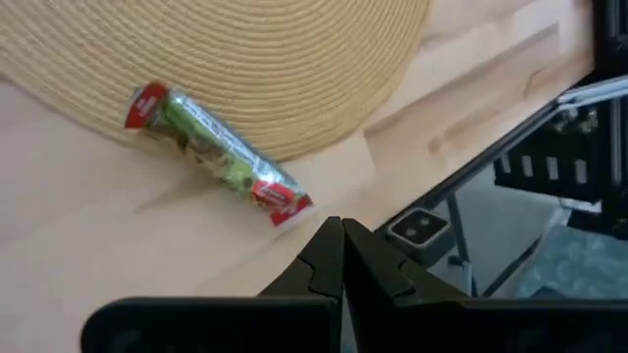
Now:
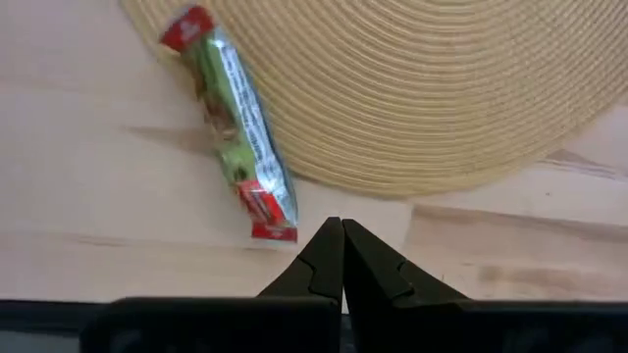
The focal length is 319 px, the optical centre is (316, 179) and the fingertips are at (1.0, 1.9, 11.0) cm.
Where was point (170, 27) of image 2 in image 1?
[129, 112]
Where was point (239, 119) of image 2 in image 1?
[222, 144]
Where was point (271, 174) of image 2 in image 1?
[265, 170]
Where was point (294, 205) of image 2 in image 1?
[293, 180]
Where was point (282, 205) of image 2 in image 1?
[286, 185]
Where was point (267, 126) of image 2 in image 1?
[241, 139]
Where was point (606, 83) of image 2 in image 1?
out of view
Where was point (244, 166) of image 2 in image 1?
[247, 175]
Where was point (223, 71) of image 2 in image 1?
[192, 117]
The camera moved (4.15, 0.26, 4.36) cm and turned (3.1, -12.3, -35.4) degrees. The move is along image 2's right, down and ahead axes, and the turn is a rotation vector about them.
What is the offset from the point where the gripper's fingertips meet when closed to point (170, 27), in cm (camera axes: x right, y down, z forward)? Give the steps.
Match in image 1: (129, 112)
Lens distortion: small
With the camera's turn undone = (129, 112) rotated by (-3.1, 12.3, 35.4) degrees = (270, 66)
Parallax in x = 270 - 170 = 100 px
Pixels from centre = 270 - 316 = -46 px
Depth = (focal length * move right - pixels from centre * move ahead) / parallax = (319 * 4.15 - (-46) * 4.36) / 100 = (1323.85 - (-200.56)) / 100 = 1524.41 / 100 = 15.2 cm
Right of the camera ~ -7.1 cm
Down from the camera ~ -7.3 cm
Offset = (right, down, depth) - fingertips = (-7.1, -7.3, 15.2) - (1.0, 1.9, 11.0) = (-8.1, -9.2, 4.2) cm
Between the fingers? no
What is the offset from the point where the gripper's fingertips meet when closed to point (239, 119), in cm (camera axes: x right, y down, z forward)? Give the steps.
Match in image 1: (222, 144)
Lens distortion: small
With the camera's turn undone = (222, 144) rotated by (-3.1, 12.3, 35.4) degrees = (320, 135)
Parallax in x = 320 - 239 = 81 px
Pixels from centre = 320 - 316 = 4 px
Depth = (focal length * move right - pixels from centre * move ahead) / parallax = (319 * 4.15 - 4 * 4.36) / 81 = (1323.85 - 17.44) / 81 = 1306.41 / 81 = 16.1 cm
Right of the camera = (x - centre x) * depth / focal length = (239 - 316) * 16.1 / 319 = -3.9 cm
Down from the camera = (y - centre y) * depth / focal length = (119 - 179) * 16.1 / 319 = -3.0 cm
Offset = (right, down, depth) - fingertips = (-3.9, -3.0, 16.1) - (1.0, 1.9, 11.0) = (-4.9, -4.9, 5.1) cm
Between the fingers? no
